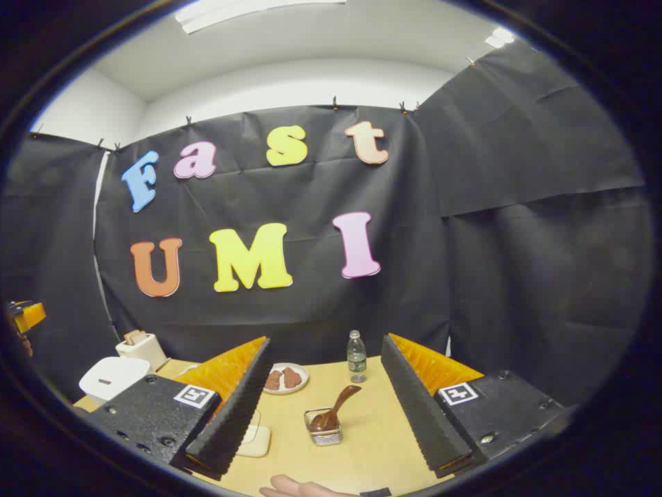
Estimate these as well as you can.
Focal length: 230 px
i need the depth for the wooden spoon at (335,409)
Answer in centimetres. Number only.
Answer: 38
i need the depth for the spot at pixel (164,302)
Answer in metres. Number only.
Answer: 0.80
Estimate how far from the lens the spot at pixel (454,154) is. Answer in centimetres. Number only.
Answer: 82
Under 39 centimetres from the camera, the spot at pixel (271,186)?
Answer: Nope
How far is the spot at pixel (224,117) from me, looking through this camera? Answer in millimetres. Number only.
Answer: 868
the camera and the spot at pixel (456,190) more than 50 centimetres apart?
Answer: Yep
